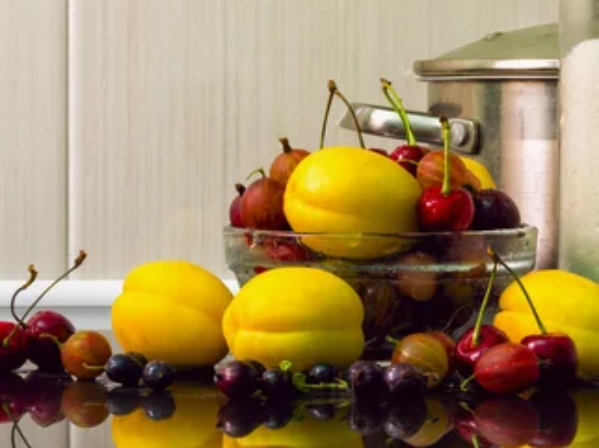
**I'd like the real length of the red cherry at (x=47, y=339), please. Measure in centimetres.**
2.3 centimeters

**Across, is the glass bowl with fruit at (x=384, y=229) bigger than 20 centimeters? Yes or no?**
no

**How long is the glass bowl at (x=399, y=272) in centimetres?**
10.7 centimeters

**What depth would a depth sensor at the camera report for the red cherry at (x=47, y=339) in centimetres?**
88.3 centimeters

